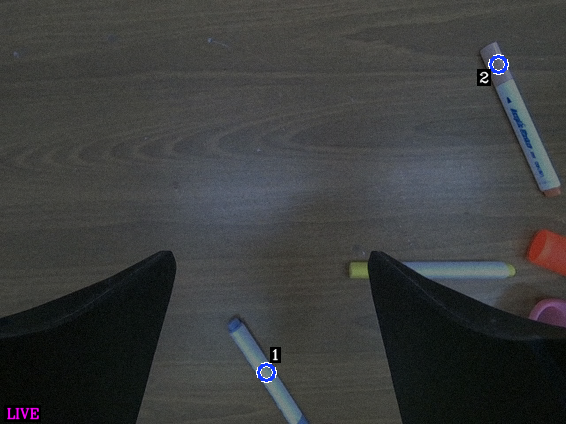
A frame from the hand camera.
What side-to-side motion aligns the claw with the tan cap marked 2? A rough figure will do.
Right 16 centimetres
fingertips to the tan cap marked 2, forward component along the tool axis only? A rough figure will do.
17 centimetres
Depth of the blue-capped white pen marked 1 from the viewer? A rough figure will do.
27 centimetres
